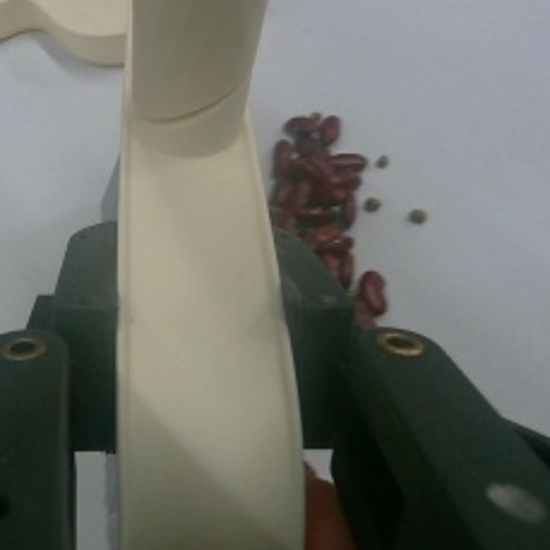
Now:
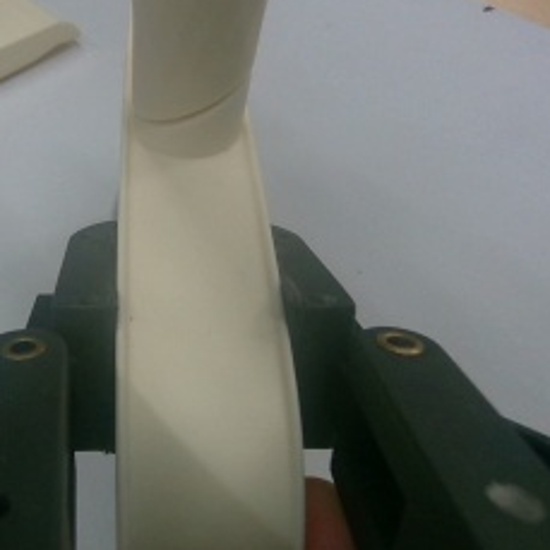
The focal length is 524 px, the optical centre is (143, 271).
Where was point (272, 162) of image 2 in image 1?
[491, 127]
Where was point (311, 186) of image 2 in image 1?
[539, 151]
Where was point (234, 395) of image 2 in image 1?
moved
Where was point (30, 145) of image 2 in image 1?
hidden
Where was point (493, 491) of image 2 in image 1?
on the gripper
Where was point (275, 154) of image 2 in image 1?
[492, 120]
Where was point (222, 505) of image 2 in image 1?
moved
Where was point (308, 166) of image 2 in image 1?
[532, 132]
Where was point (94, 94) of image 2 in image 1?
[282, 57]
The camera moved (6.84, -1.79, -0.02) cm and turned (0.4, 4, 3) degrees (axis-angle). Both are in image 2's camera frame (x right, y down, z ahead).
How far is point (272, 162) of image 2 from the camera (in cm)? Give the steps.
Match in image 1: (491, 127)
Lens distortion: small
Corrected for the turn = (491, 127) rotated by (-0.4, -4, -3) degrees = (433, 121)
Shift in x = 433 − 272 = 161 px
Pixels from centre = 433 − 143 = 290 px
Depth = (focal length × move right − pixels from centre × move ahead) ÷ shift = (524 × 6.84 − 290 × (-0.02)) ÷ 161 = (3584.16 − (-5.8)) ÷ 161 = 3589.96 ÷ 161 = 22.3 cm
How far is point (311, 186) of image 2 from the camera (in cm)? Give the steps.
Match in image 1: (539, 151)
Lens distortion: small
Corrected for the turn = (539, 151) rotated by (-0.4, -4, -3) degrees = (478, 142)
Shift in x = 478 − 311 = 167 px
Pixels from centre = 478 − 143 = 335 px
Depth = (focal length × move right − pixels from centre × move ahead) ÷ shift = (524 × 6.84 − 335 × (-0.02)) ÷ 167 = (3584.16 − (-6.7)) ÷ 167 = 3590.86 ÷ 167 = 21.5 cm
